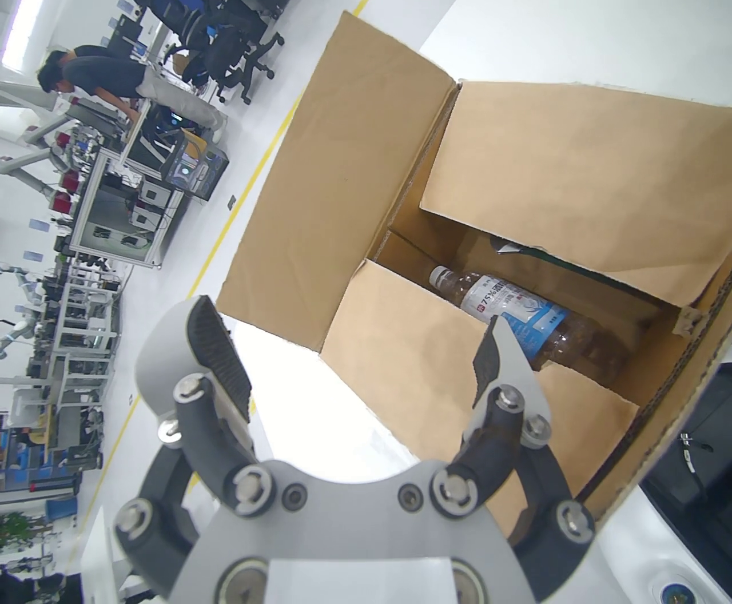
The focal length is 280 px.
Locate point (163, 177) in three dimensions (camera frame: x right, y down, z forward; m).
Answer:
(-1.782, -1.168, 2.426)

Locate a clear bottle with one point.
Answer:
(514, 321)

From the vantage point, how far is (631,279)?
0.565 feet

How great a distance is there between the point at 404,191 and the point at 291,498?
0.274 meters

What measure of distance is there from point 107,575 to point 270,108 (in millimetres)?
3181

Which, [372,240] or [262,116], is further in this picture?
[262,116]

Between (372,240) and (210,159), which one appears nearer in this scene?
(372,240)

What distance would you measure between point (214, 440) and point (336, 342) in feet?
0.724

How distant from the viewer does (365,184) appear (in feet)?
0.876

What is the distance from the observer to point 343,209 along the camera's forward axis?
271 mm

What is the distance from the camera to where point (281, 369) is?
0.577 meters

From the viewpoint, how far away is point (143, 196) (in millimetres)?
2742

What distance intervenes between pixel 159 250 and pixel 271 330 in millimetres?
3956

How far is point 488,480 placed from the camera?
0.199 feet

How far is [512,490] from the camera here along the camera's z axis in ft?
0.562

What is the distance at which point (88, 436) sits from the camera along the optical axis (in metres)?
3.771

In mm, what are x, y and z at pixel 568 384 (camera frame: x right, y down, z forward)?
(127, 48, 158)

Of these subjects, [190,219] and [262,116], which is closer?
[262,116]
